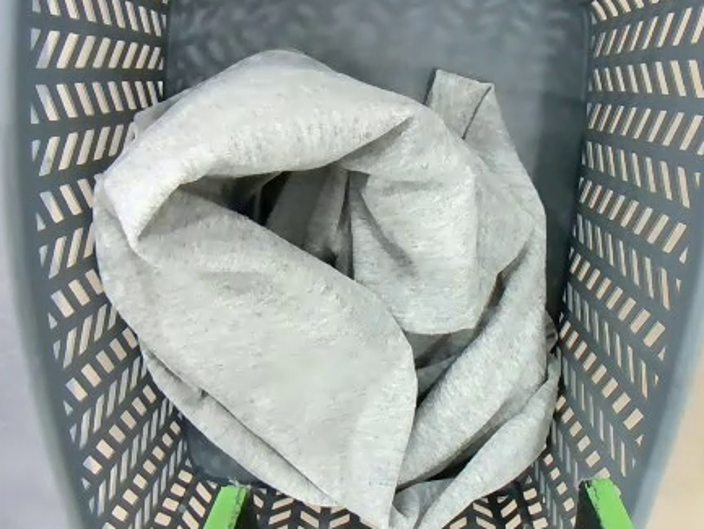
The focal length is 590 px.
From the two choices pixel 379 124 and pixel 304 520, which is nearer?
pixel 379 124

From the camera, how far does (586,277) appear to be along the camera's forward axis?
0.252 m

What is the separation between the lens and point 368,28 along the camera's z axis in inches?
10.12

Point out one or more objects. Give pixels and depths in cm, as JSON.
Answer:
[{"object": "heathered light grey fabric garment", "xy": [322, 324], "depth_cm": 21.5}, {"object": "mid-grey plastic basket", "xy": [65, 243], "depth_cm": 19.4}]

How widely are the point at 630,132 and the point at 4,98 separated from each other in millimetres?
221

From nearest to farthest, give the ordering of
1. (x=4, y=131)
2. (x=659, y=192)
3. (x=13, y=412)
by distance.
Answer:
(x=4, y=131) → (x=659, y=192) → (x=13, y=412)

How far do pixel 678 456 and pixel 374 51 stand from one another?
0.981 feet

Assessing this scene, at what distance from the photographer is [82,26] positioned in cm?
18.7

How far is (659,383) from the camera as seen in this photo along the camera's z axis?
0.579 ft

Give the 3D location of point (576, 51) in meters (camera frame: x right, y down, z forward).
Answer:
(0.103, -0.102, 0.252)

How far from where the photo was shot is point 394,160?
19.4 cm

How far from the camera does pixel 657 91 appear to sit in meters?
0.184

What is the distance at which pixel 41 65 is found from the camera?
16.7cm

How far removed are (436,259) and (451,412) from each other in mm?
76

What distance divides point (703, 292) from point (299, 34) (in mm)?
202

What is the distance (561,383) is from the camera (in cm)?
27.5

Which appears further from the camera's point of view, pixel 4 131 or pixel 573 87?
pixel 573 87

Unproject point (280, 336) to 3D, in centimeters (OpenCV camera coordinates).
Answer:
(-2.7, 2.6, 21.5)
